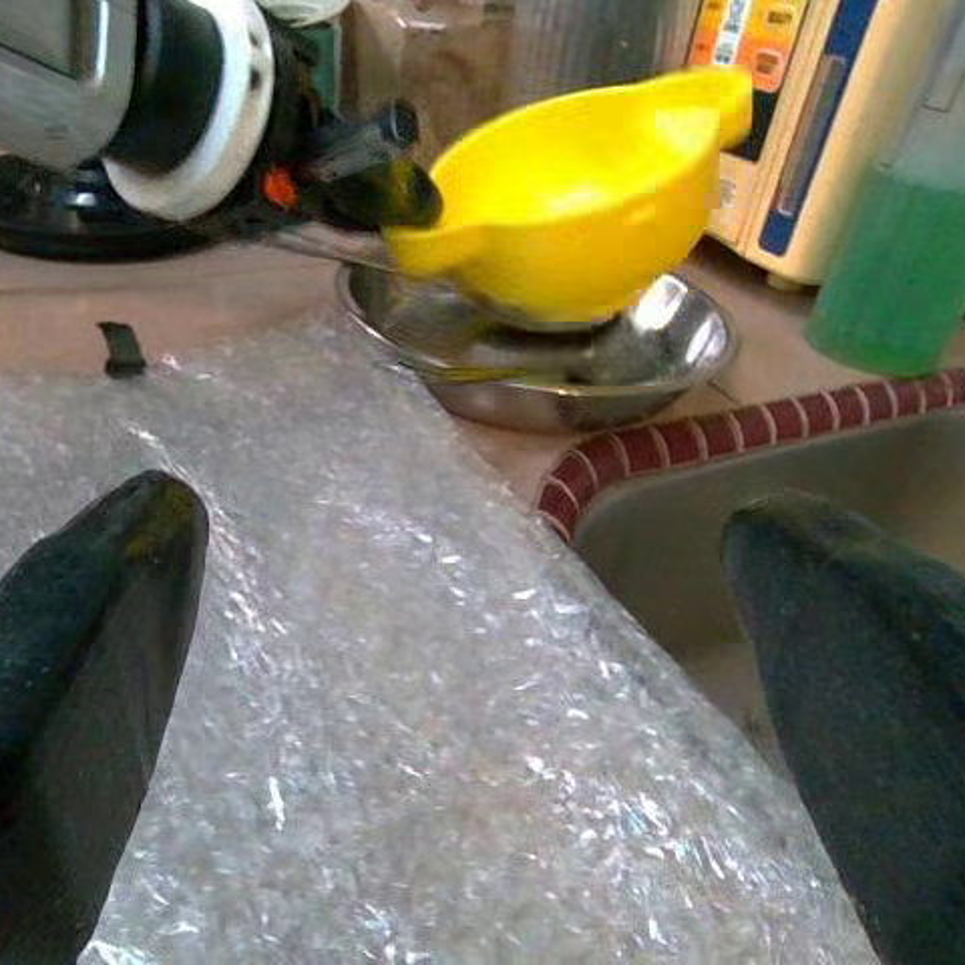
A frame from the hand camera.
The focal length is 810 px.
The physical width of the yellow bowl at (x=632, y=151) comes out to 117mm.
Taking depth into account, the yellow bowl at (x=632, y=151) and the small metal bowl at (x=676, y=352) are 81mm apart.
